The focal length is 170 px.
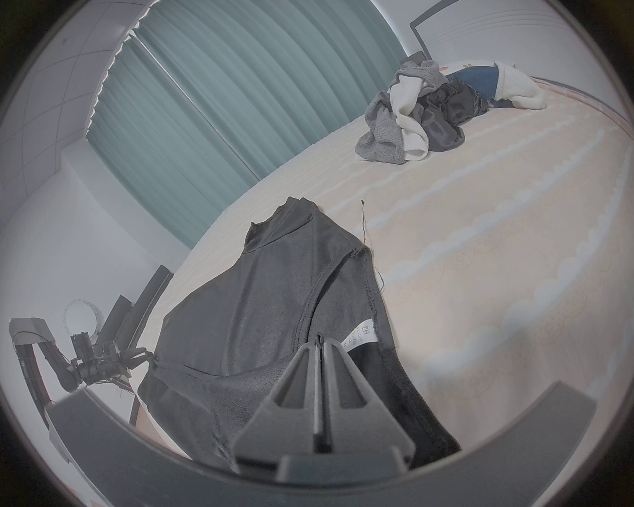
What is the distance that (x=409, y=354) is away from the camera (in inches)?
3.61

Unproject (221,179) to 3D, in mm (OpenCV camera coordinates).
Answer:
(-997, -768, 1559)

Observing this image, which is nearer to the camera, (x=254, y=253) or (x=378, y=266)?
(x=378, y=266)

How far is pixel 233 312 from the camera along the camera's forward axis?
0.221 meters

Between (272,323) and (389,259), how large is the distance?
136mm

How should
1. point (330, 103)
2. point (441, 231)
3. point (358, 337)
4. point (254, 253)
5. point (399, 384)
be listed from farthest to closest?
point (330, 103), point (254, 253), point (441, 231), point (358, 337), point (399, 384)

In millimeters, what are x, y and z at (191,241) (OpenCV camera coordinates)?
(-1833, -176, 2157)

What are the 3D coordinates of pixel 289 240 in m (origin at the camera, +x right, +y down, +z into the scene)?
(-0.044, -0.020, 0.269)

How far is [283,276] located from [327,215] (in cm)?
11.9

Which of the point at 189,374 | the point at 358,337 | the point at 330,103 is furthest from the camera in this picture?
the point at 330,103

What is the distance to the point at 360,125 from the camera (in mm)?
662

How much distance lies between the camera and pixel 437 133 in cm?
19.8

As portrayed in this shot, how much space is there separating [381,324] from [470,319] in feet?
0.198

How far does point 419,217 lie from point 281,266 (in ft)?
0.593

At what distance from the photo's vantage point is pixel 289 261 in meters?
0.232

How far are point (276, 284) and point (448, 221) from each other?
20.3 centimetres

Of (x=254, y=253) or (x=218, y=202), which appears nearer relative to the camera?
(x=254, y=253)

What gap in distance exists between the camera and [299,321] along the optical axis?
15.4 centimetres

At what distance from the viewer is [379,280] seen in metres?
0.142

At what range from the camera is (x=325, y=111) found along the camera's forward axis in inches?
45.13

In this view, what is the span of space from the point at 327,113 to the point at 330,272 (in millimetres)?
1527

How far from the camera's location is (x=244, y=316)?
8.13 inches

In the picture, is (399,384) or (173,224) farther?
(173,224)
